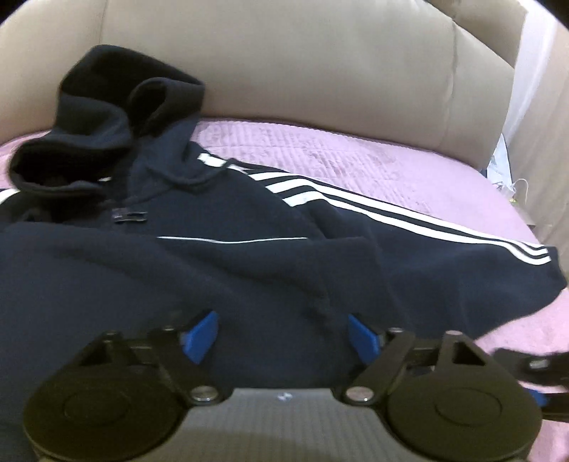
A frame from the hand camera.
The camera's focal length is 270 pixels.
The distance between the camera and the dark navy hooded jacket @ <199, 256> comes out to 0.177 metres.
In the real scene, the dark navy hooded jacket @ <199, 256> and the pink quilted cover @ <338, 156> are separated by 0.280 metres, point to point.
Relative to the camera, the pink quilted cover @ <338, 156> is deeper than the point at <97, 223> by 0.185 metres.
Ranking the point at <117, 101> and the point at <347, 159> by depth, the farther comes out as the point at <347, 159>.
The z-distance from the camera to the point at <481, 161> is 0.571 metres.
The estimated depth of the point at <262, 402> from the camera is 0.056 metres.
